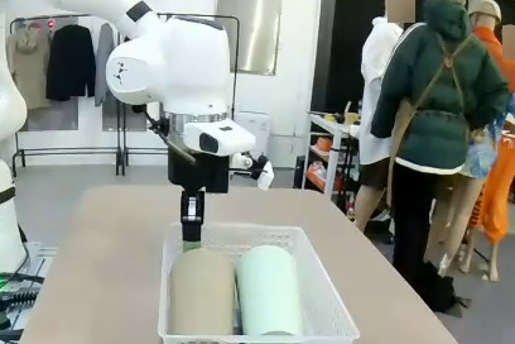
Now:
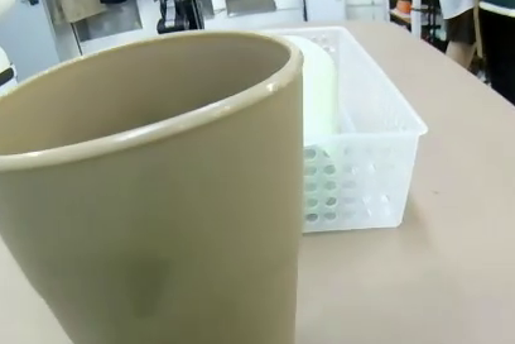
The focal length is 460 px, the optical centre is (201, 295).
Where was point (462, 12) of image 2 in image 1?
[378, 160]
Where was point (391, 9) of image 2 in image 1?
[312, 145]
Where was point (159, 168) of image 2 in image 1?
moved
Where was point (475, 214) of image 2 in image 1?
out of view
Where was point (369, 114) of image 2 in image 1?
[316, 305]
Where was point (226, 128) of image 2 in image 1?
moved
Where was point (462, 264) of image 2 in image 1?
out of view
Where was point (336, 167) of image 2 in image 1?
out of view
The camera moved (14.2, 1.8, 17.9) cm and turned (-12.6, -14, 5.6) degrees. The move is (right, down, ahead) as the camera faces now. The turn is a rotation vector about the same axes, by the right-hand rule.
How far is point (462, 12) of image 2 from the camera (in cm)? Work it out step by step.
Same point in image 1: (378, 160)
Lens distortion: too large to triangulate
Depth by eye: about 151.7 cm
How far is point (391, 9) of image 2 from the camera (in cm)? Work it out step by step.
Same point in image 1: (312, 145)
Lens distortion: too large to triangulate
Depth by eye: about 248.3 cm
